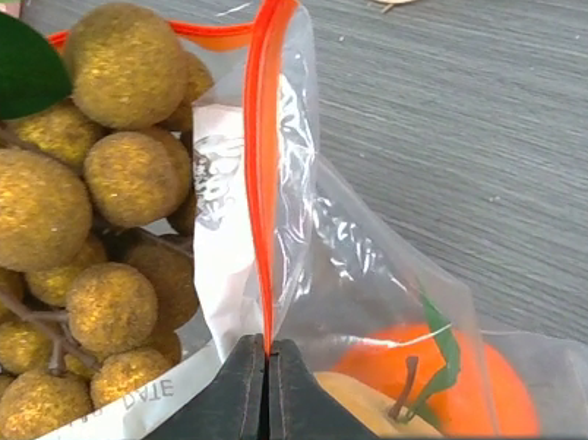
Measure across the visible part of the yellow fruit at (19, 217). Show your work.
Physical size ≈ 2.3 cm
Endpoints: (5, 266), (38, 156)
Apparent size = √((38 - 5)² + (266 - 156)²) = 115 px
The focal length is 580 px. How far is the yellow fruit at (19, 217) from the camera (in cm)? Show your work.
Distance = focal length × physical size / apparent size = 580 × 2.3 / 115 = 11.6 cm
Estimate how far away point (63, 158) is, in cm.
12.6
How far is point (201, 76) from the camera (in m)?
0.146
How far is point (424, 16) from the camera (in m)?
0.326
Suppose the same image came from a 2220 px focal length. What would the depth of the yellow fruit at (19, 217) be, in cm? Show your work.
Distance = focal length × physical size / apparent size = 2220 × 2.3 / 115 = 44.4 cm
